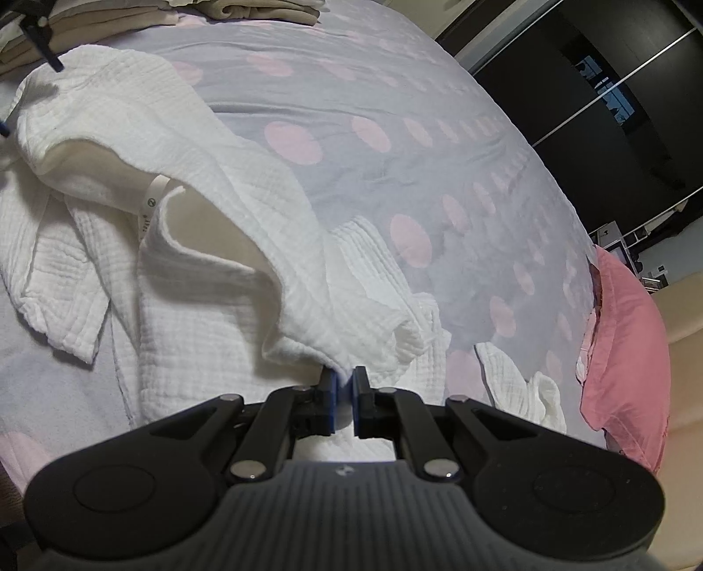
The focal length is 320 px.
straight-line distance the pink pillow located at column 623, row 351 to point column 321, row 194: 763 millimeters
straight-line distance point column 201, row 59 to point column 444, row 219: 412 millimeters
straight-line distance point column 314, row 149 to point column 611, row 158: 2208 millimeters
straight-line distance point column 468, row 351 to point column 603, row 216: 2140 millimeters
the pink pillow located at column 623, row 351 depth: 571 millimeters
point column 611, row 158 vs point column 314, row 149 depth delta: 1111 millimeters
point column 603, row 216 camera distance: 1670 millimeters
